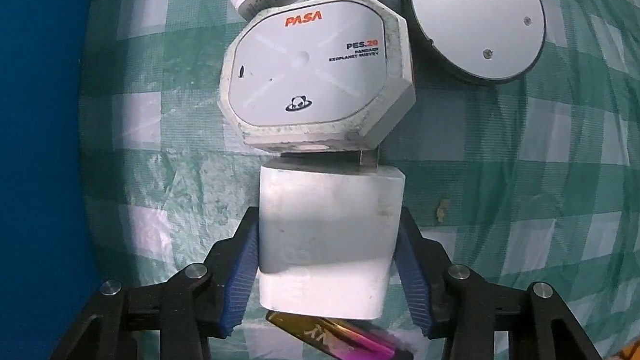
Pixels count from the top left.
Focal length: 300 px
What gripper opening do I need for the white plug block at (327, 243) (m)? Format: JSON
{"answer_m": 0.048}
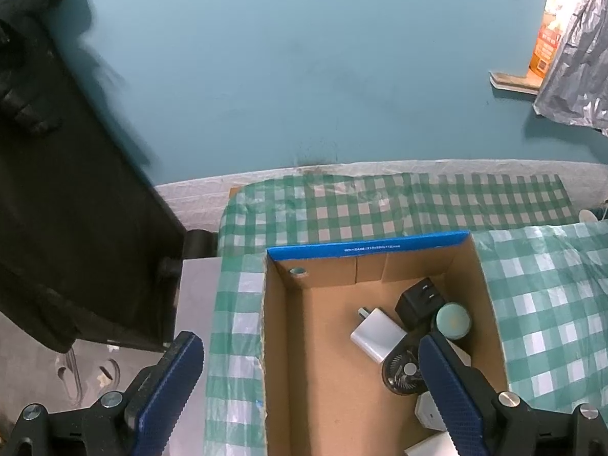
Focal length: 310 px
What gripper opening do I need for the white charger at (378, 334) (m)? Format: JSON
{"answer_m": 0.050}
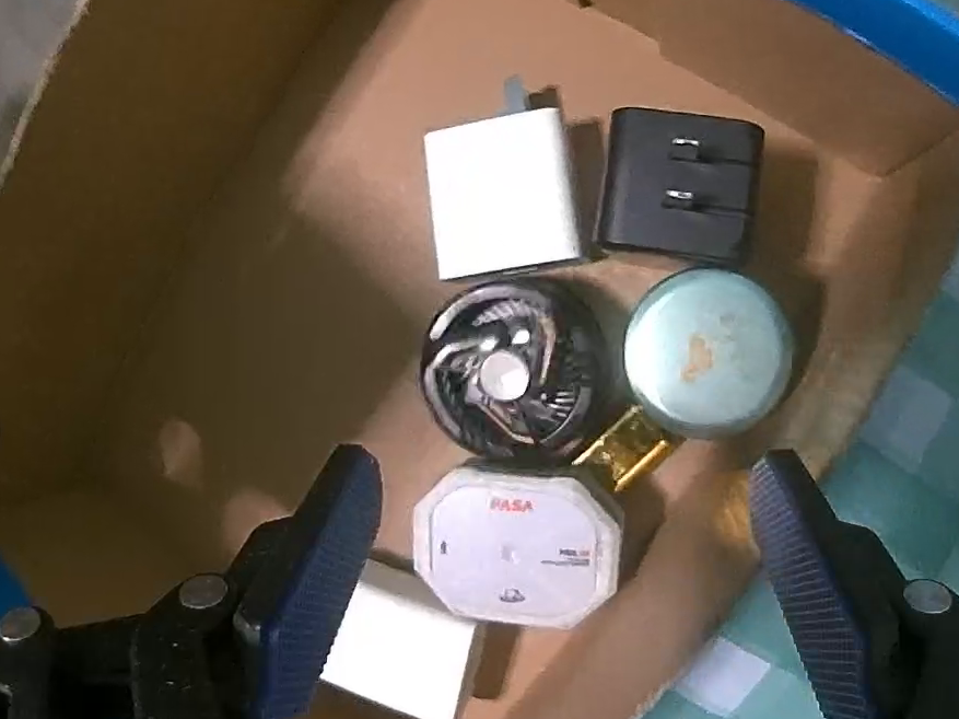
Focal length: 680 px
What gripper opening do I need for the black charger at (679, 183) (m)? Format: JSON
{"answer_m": 0.039}
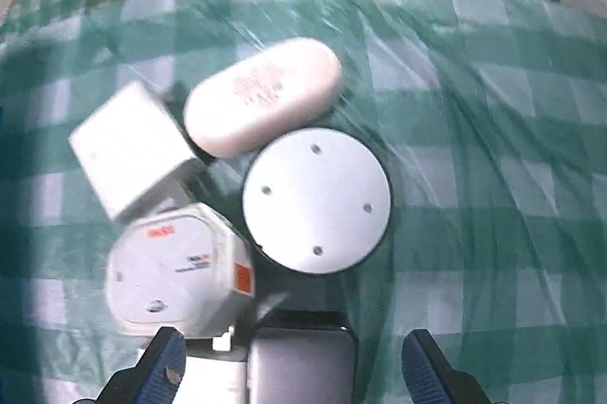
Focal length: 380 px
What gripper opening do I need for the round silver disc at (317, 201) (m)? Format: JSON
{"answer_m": 0.058}
